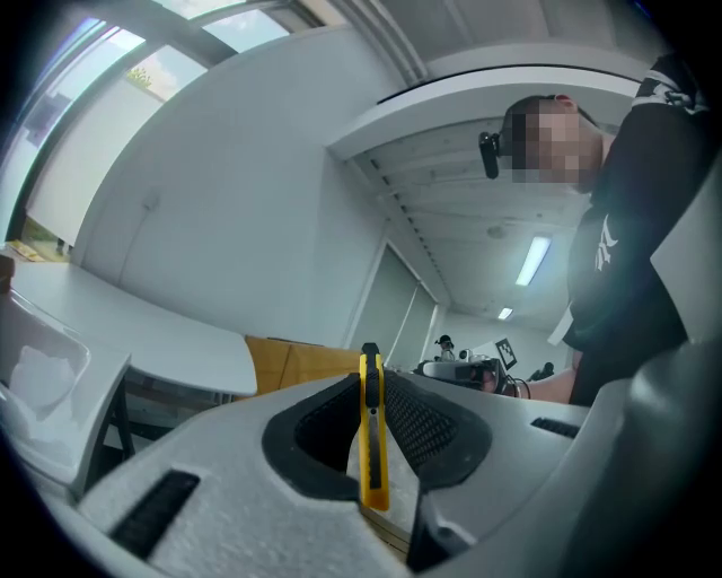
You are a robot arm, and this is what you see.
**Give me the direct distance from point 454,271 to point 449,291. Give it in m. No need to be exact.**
Approx. 1.1 m

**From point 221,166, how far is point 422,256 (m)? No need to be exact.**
Approx. 2.8 m

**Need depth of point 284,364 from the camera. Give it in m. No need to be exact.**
Approx. 1.2 m

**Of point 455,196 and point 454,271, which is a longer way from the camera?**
Point 454,271

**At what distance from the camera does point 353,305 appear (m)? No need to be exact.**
Approx. 1.9 m

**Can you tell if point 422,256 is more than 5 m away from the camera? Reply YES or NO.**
NO

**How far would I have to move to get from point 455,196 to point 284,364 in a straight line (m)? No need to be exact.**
Approx. 2.3 m

